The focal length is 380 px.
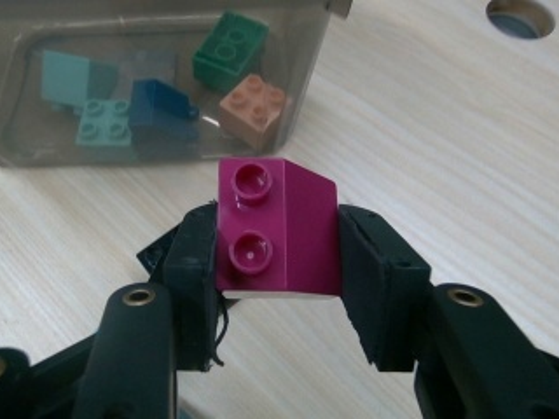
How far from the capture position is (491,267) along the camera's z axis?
0.219 m

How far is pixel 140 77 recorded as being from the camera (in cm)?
15.4

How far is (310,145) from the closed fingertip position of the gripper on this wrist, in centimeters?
14.0

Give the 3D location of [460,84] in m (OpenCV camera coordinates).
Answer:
(0.125, -0.087, 0.274)

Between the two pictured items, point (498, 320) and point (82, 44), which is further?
point (82, 44)

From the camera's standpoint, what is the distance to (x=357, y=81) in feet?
0.883

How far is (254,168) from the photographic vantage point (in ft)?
0.300

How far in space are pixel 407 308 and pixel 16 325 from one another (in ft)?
0.655

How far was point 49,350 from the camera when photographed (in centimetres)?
18.3

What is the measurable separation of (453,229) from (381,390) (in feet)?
0.325

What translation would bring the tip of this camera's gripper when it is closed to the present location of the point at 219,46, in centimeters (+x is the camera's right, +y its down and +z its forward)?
(-2.2, -6.8, 2.9)

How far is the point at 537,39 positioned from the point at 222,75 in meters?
0.264

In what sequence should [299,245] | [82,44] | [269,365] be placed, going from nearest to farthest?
[299,245], [82,44], [269,365]

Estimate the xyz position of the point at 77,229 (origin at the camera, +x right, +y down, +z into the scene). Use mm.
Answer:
(-116, 12, 209)

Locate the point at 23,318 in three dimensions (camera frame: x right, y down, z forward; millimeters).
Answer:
(-134, 57, 187)

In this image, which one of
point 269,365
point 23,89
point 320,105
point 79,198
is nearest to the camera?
point 23,89

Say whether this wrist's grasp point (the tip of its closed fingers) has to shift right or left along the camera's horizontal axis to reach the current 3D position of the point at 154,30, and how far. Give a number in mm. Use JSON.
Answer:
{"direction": "left", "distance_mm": 43}

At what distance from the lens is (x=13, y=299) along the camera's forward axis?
0.191m

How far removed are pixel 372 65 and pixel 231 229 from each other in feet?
0.751

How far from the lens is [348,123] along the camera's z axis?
0.253 meters

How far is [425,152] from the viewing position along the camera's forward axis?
248mm

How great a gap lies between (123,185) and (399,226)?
0.541 ft

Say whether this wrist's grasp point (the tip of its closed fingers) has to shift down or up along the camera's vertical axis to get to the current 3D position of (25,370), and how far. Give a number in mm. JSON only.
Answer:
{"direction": "down", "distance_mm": 18}

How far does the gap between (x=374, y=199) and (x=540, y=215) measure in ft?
0.318

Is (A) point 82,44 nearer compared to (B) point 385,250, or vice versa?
(B) point 385,250

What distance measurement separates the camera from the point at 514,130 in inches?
10.23

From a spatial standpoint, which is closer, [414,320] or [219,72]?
[414,320]
